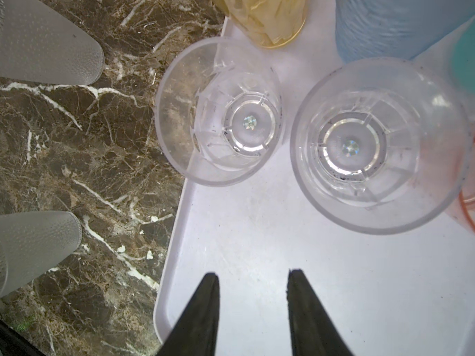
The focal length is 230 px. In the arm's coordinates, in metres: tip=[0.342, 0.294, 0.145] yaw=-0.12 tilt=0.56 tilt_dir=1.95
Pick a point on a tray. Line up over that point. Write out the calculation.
Tray: at (414, 290)
Going straight down, the gripper lands at: (291, 210)
Error right in the image ≈ 0.100 m
Error up in the image ≈ -0.056 m
Image right, in the arm's axes = (cos(yaw), sin(yaw)) = (cos(-0.12), sin(-0.12)) = (0.993, -0.120)
Image up, in the arm's axes = (-sin(yaw), cos(yaw)) = (0.120, 0.993)
Move = error right × image right + error up × image up = 0.100 × (0.993, -0.120) + (-0.056) × (0.120, 0.993) = (0.093, -0.068) m
New position = tip + move = (0.342, 0.294) + (0.093, -0.068) = (0.435, 0.226) m
Distance to move = √(0.093² + (-0.068)²) = 0.115 m
Already lined up (within 0.02 m)? 0.115 ≥ 0.02, so no
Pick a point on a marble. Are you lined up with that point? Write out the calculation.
Marble: at (17, 153)
Going straight down, the gripper lands at: (291, 210)
Error right in the image ≈ -0.372 m
Error up in the image ≈ 0.051 m
Image right, in the arm's axes = (cos(yaw), sin(yaw)) = (cos(-0.12), sin(-0.12)) = (0.993, -0.120)
Image up, in the arm's axes = (-sin(yaw), cos(yaw)) = (0.120, 0.993)
Move = error right × image right + error up × image up = -0.372 × (0.993, -0.120) + 0.051 × (0.120, 0.993) = (-0.363, 0.095) m
New position = tip + move = (0.342, 0.294) + (-0.363, 0.095) = (-0.021, 0.389) m
Distance to move = √((-0.363)² + 0.095²) = 0.375 m
Lined up (within 0.02 m)? 0.375 ≥ 0.02, so no
